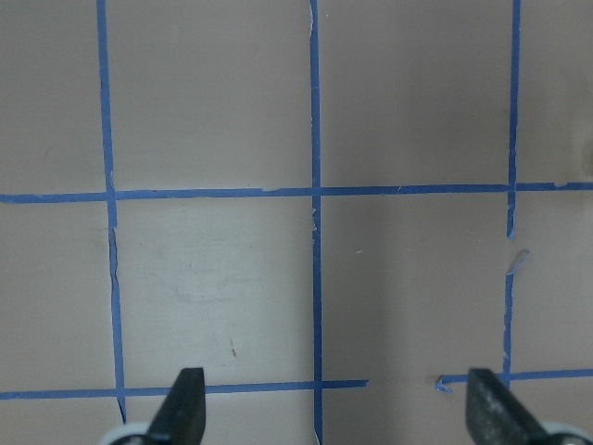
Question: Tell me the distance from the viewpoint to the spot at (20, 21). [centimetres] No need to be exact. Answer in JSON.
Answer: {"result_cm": 48}

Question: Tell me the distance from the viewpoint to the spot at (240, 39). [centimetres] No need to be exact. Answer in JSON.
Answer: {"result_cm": 49}

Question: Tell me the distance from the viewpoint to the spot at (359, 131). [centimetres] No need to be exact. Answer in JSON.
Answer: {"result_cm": 51}

